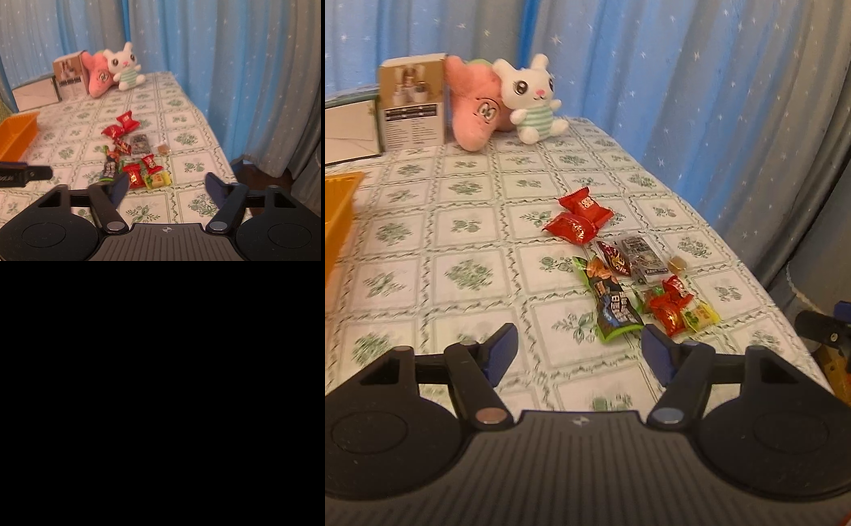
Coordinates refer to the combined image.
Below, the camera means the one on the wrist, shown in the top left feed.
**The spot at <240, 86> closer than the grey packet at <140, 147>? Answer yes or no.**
No

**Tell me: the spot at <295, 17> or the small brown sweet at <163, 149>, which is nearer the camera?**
The closer one is the small brown sweet at <163, 149>.

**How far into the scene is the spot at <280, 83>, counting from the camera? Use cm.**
The spot at <280, 83> sits about 81.0 cm away.

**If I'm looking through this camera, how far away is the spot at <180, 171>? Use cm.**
Somewhere near 32.4 cm.

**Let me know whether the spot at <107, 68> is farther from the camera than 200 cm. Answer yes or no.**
No

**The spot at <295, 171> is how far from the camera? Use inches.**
I'd estimate 39.2 in.

